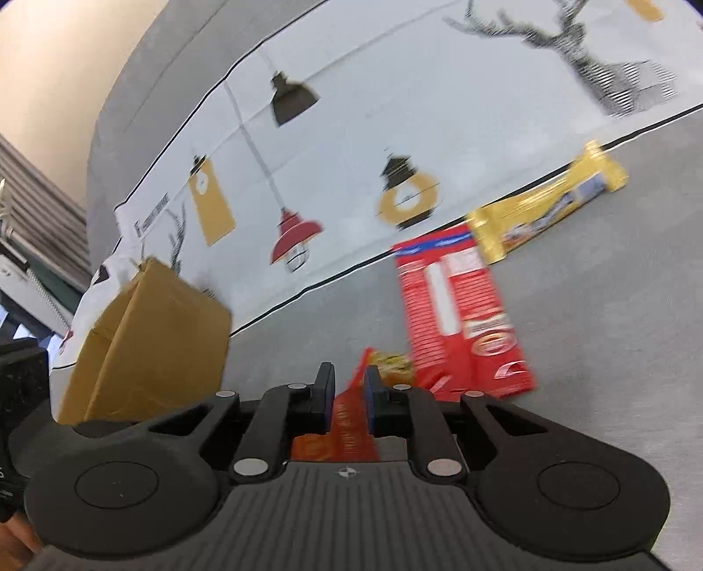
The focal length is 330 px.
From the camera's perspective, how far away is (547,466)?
0.051 metres

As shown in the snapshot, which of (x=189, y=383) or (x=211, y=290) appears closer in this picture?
(x=189, y=383)

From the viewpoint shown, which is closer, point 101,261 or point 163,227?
point 163,227

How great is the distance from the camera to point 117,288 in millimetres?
524

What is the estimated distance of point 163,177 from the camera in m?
0.439

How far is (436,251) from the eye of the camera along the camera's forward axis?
23.1 cm

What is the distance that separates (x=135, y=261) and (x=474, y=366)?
594 mm

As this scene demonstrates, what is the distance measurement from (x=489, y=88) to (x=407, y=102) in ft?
0.271

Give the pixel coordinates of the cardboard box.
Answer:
[145,347]

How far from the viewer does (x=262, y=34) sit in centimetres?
31.1

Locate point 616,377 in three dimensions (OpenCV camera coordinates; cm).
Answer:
(13.1, 4.1, 11.8)

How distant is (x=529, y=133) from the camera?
0.741 ft

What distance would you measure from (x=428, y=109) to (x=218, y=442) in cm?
31.3

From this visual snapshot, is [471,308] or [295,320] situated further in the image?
[295,320]

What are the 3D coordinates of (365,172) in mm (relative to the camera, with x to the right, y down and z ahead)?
(16, -120, 310)

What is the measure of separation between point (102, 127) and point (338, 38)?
558 millimetres

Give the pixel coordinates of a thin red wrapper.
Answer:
(352,421)

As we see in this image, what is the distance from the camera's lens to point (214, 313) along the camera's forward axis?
38.0 cm

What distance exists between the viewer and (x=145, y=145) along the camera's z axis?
441 millimetres
